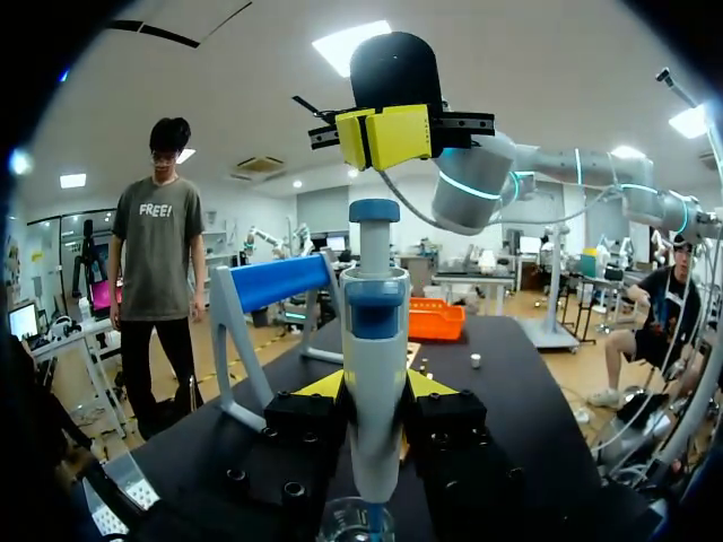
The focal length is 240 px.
<question>i need the depth for the spot at pixel (208, 382)
Answer in meters. Number only.</question>
<answer>1.55</answer>
<question>i need the depth for the spot at pixel (255, 358)
Answer in meters. Number only.</question>
<answer>0.29</answer>
<question>i need the depth for the spot at pixel (411, 194)
Answer in meters. Number only.</question>
<answer>5.21</answer>
<question>i need the depth for the spot at pixel (571, 356)
Answer in meters. Number only.</question>
<answer>1.68</answer>
<question>i need the depth for the spot at pixel (455, 120)
Answer in meters. Number only.</question>
<answer>0.13</answer>
<question>i need the depth for the spot at pixel (427, 259)
Answer in meters. Number only.</question>
<answer>4.02</answer>
